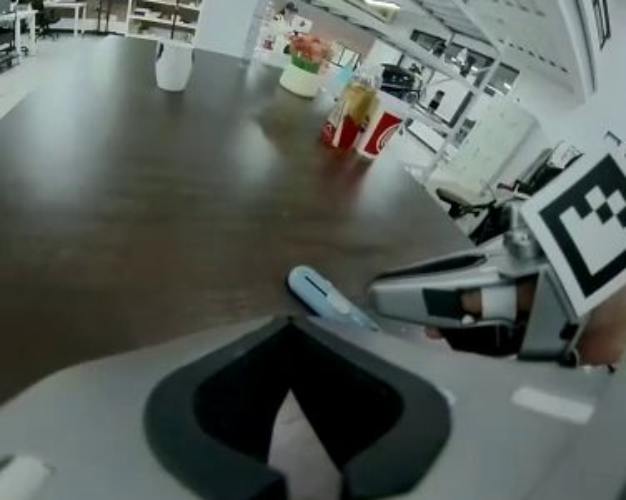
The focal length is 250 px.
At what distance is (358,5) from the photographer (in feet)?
13.613

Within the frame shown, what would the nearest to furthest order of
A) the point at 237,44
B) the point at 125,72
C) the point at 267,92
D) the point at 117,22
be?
the point at 125,72 < the point at 267,92 < the point at 237,44 < the point at 117,22

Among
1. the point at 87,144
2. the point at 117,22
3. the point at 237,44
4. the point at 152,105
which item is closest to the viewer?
the point at 87,144

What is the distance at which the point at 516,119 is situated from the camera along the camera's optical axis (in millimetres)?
3318

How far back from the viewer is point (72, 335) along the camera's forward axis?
0.425ft

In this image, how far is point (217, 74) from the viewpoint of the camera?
0.535 m

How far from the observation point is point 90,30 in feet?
8.599

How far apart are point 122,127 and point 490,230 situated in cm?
109.1

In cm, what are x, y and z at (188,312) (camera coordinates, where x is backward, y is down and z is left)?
(-18.3, 5.1, 9.4)

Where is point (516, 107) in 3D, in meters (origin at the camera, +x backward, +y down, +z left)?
(-3.268, -2.241, -3.602)

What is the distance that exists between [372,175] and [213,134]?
304 millimetres

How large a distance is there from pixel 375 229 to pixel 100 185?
34.9cm

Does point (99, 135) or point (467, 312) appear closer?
point (467, 312)

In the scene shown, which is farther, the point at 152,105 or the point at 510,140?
the point at 510,140

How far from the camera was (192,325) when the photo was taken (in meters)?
0.178

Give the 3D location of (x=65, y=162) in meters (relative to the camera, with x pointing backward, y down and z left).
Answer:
(-0.195, -0.086, 0.280)

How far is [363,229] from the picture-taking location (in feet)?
1.134

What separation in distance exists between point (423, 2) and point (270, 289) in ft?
7.541

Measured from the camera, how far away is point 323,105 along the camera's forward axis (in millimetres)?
679

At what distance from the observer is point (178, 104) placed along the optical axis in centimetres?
36.4

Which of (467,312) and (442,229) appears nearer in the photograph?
(467,312)

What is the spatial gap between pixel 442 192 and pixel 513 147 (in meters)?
4.105

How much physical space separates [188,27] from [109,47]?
514.0cm
